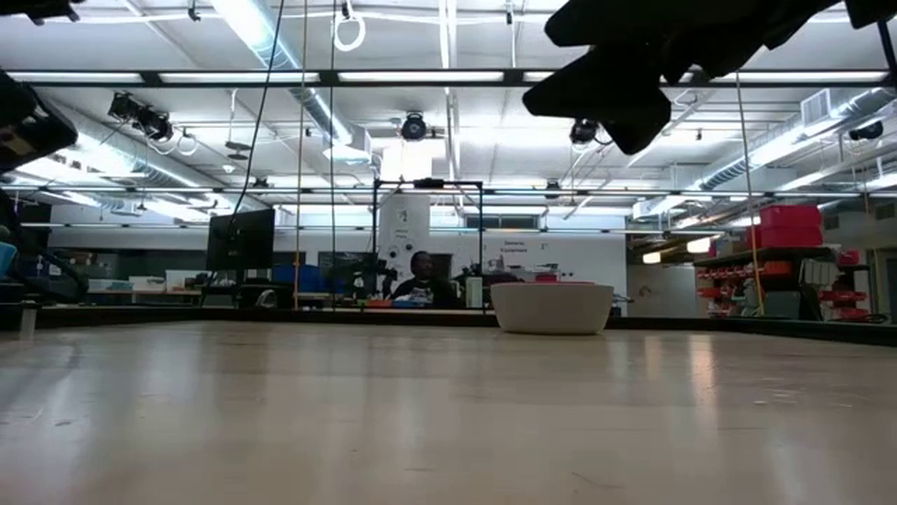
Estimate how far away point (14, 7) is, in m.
0.244
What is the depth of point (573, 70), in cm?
22.7
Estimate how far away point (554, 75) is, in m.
0.223
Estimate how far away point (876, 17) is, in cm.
24.7
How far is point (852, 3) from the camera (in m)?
0.254
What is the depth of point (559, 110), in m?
0.220
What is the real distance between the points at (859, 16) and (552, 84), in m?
0.187
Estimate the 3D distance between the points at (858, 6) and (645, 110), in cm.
14.4
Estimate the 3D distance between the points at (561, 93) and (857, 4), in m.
0.184
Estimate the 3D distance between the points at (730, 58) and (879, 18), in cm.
10.9
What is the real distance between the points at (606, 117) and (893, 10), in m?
0.165
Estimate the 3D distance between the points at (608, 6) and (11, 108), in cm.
29.9
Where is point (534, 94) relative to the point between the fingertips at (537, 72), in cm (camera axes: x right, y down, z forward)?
0.3, 0.2, 2.1
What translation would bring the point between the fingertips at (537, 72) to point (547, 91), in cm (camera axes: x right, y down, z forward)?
0.9, 0.1, 2.2
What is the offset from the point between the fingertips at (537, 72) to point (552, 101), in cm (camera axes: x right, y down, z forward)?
1.1, 0.6, 2.1
